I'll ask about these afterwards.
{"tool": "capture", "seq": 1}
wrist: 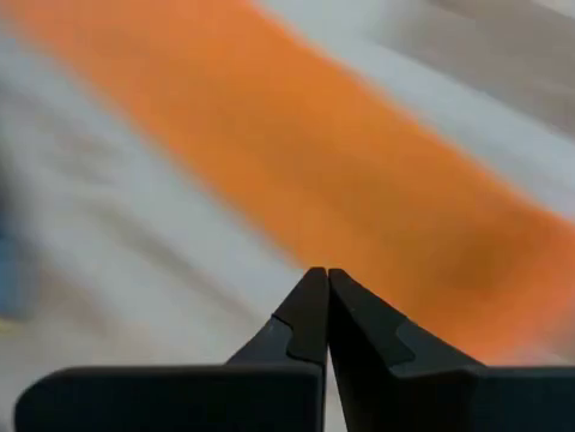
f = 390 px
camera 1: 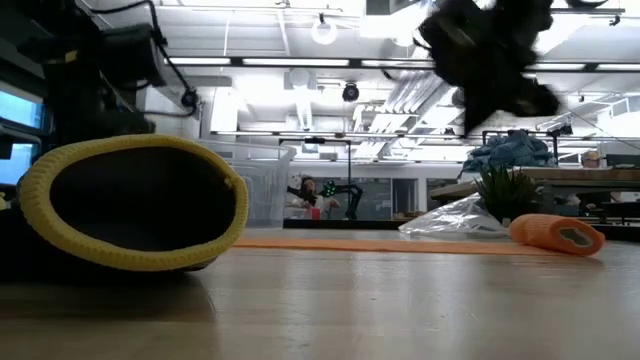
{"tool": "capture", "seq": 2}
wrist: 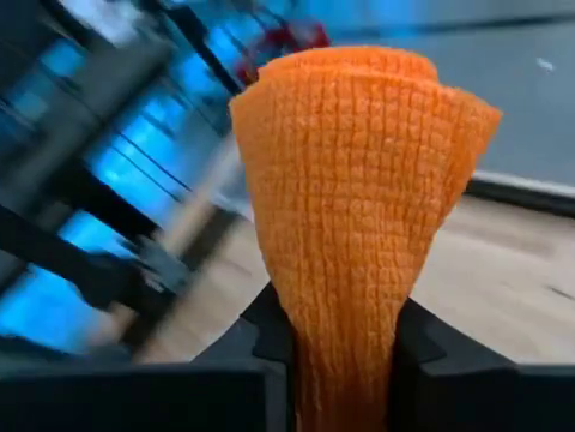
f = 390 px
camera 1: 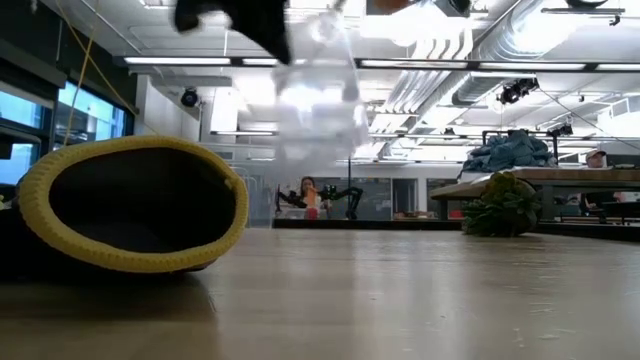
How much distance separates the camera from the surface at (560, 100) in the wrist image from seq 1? 17.3 centimetres
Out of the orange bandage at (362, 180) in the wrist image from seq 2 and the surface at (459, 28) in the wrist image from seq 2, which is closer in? the orange bandage at (362, 180) in the wrist image from seq 2
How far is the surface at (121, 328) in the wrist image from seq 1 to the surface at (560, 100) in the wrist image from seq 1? 30.2 centimetres
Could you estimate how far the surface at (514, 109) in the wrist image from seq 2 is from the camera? 156.6 centimetres
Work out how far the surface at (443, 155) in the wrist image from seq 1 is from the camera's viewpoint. 19.3 centimetres
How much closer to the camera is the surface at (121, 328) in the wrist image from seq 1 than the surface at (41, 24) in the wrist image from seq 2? 210.5 centimetres
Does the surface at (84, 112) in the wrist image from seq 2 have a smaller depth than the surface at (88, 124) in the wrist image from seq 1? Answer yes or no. no
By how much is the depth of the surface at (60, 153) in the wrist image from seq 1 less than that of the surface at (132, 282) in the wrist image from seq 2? 32.0 centimetres
